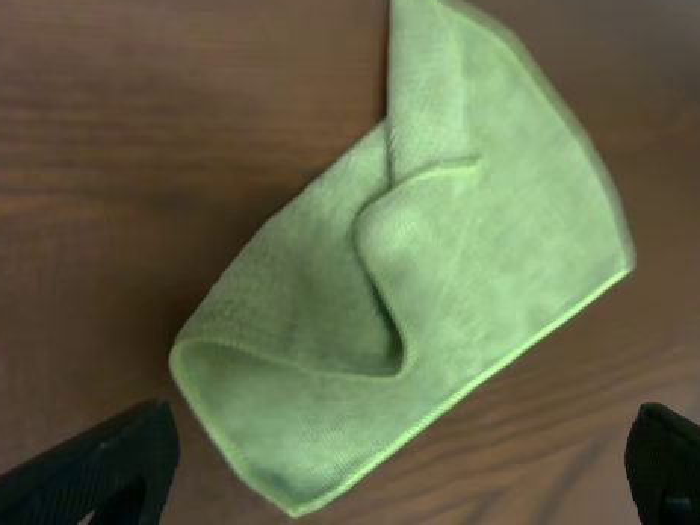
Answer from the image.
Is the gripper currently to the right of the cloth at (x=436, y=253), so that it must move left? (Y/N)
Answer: N.
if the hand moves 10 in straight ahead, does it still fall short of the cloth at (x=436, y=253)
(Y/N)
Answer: N.
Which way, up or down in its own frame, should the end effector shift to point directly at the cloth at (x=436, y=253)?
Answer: Down.
